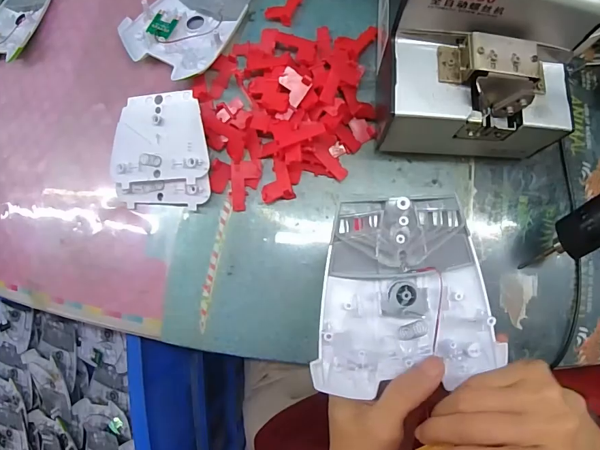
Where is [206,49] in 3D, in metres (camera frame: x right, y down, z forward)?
(-0.083, -0.139, 0.318)

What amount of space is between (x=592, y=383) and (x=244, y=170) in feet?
3.25

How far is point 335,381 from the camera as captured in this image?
21.4 centimetres

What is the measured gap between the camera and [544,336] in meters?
0.28

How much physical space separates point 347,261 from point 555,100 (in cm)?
17.1

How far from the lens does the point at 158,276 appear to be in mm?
309

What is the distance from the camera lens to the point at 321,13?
324 mm

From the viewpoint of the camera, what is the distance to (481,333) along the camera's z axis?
21.0cm

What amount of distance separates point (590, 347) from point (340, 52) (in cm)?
32.4

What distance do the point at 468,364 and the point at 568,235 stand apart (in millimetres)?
125

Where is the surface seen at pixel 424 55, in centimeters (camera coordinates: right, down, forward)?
(7.3, -10.5, 23.4)

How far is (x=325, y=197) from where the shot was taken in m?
0.31

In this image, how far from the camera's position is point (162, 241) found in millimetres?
310

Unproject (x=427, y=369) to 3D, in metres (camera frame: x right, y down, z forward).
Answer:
(0.063, 0.077, 0.203)

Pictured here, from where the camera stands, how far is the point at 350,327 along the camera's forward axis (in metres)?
0.23

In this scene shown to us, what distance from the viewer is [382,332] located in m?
0.22
